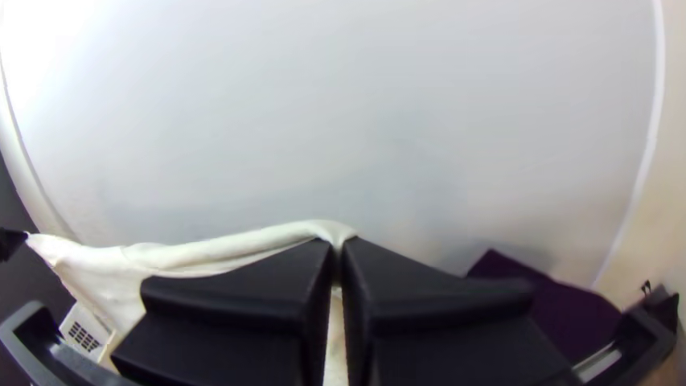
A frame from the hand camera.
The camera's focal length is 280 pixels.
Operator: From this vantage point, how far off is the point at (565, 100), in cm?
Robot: 31.5 centimetres.
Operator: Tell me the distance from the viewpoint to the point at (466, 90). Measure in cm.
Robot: 33.2 centimetres.
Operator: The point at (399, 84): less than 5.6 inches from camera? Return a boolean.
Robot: False
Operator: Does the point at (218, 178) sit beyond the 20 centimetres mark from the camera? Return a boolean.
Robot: True
